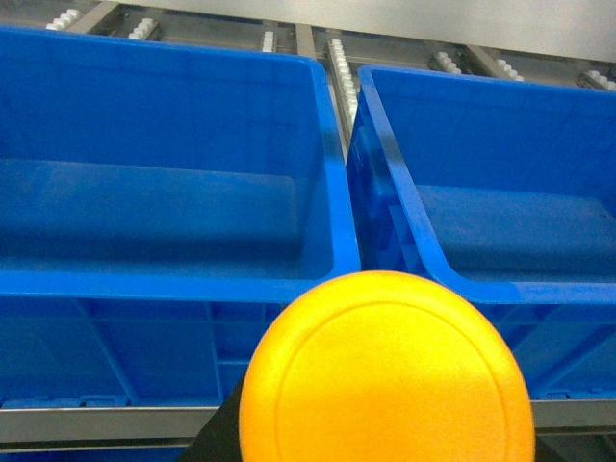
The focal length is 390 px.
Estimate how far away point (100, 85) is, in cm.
41.3
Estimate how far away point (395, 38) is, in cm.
96.6
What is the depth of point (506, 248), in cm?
48.6
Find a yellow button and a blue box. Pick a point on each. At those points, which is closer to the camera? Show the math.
Yellow button: at (379, 368), depth ~ 7.3 cm
Blue box: at (176, 204), depth ~ 46.0 cm
Comparison: 7.3 < 46.0
Closer to the camera: yellow button
